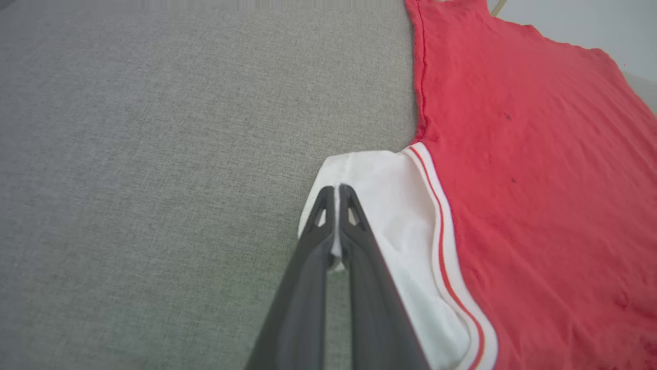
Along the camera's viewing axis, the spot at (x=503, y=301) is 14.6cm out.
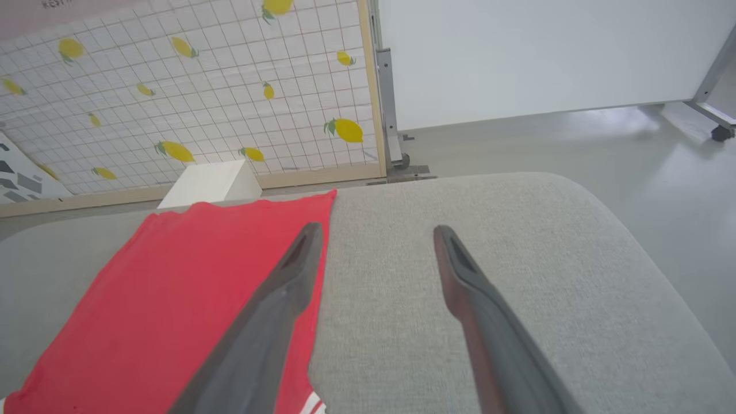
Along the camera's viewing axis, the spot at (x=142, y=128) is 89.8cm out.
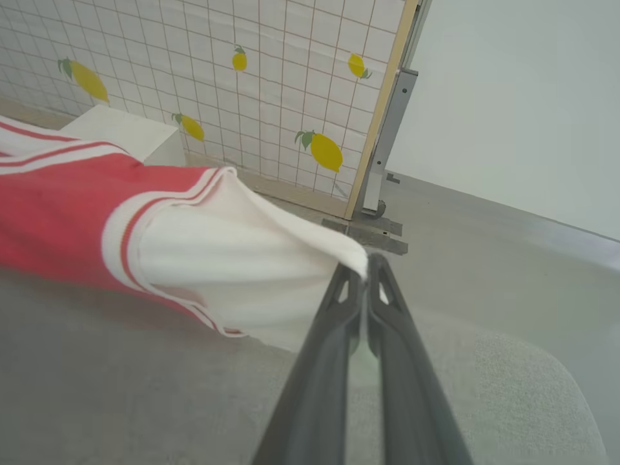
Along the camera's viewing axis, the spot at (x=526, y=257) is 91.7cm out.
